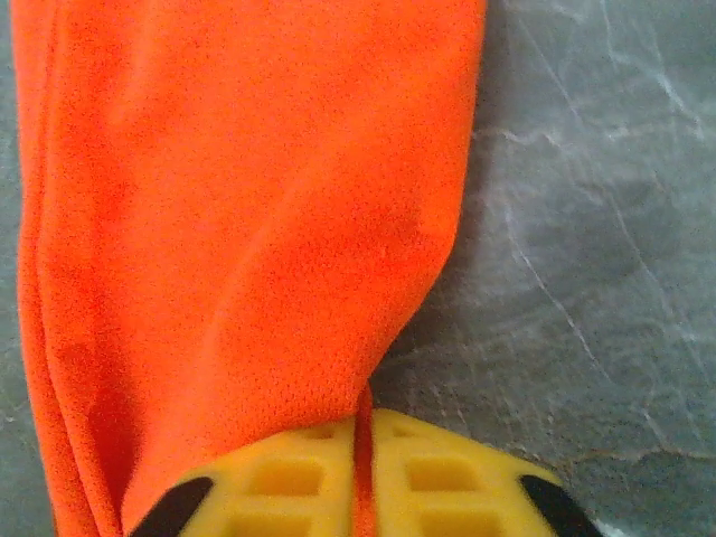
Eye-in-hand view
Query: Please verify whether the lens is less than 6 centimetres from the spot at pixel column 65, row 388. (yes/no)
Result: No
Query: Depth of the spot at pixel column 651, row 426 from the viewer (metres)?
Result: 0.085 metres
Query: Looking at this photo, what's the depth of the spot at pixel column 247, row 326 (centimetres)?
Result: 10.0 centimetres
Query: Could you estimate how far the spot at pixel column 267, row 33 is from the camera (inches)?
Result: 4.4 inches
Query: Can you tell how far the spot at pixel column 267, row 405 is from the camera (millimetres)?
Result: 90 millimetres
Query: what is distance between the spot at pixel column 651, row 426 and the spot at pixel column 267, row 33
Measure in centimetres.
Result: 12.6 centimetres
